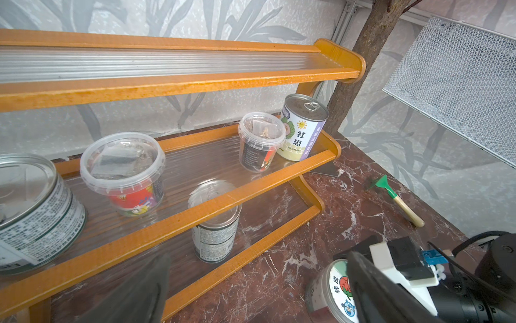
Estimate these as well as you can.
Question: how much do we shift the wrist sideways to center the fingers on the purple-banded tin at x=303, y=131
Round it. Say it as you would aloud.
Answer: Right seven centimetres.

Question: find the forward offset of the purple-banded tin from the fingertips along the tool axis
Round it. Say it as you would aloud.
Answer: Twenty-one centimetres.

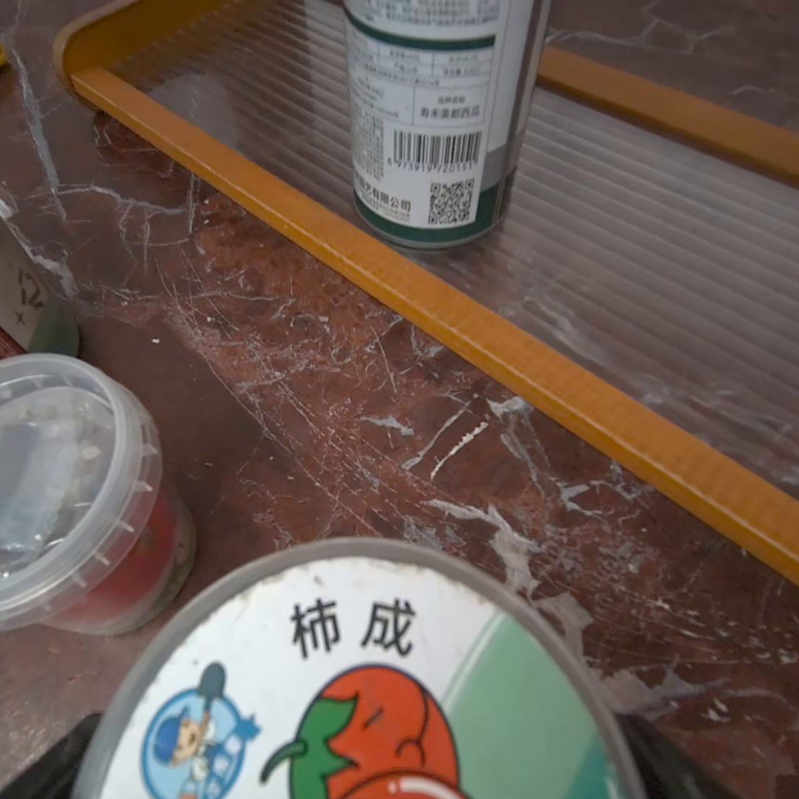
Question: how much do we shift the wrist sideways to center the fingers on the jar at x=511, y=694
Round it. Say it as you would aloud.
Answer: Right two centimetres.

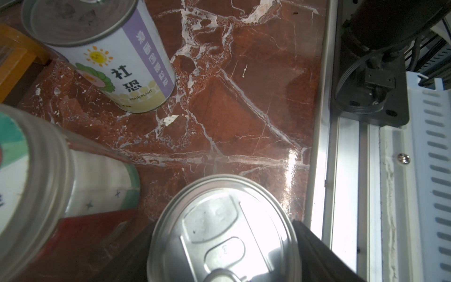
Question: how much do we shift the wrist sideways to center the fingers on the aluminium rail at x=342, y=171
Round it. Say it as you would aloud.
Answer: Right eleven centimetres.

